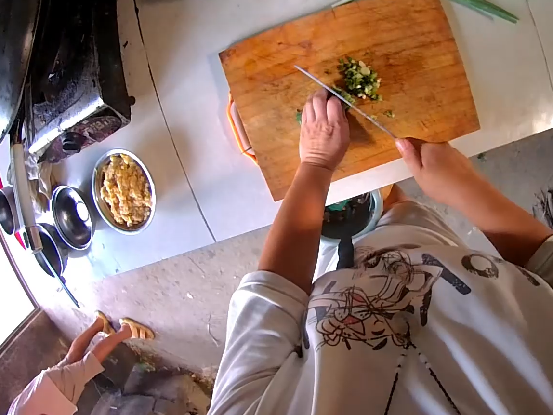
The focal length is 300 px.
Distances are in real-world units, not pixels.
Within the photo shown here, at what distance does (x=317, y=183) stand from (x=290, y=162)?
3.55 inches

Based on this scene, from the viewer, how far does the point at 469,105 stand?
0.41 m

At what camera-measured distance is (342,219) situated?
2.425 ft

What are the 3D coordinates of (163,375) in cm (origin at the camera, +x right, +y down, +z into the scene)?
(-95.0, 130.0, 192.5)

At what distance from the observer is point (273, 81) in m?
0.45

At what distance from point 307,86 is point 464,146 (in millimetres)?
316

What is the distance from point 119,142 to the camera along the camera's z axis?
526mm

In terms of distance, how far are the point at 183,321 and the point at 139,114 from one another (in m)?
1.47

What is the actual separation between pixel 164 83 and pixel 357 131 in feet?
1.22

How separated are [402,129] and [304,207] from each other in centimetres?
21.7

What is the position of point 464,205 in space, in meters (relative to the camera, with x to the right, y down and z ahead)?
(0.209, 0.000, 0.284)

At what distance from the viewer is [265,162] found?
50.1 cm

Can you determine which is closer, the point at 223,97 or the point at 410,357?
the point at 410,357

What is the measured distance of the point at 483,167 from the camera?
45.48 inches

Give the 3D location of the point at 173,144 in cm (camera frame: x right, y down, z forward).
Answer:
(-19.9, -11.5, 53.1)

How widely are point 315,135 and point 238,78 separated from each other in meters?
0.16

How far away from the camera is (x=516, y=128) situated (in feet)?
1.41

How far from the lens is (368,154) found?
47.1cm

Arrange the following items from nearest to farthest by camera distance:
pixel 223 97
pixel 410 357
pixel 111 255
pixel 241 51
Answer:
pixel 410 357 < pixel 241 51 < pixel 223 97 < pixel 111 255

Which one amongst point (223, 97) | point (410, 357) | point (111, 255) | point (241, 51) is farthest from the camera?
point (111, 255)

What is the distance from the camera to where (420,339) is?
200 millimetres

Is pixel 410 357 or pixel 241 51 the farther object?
pixel 241 51
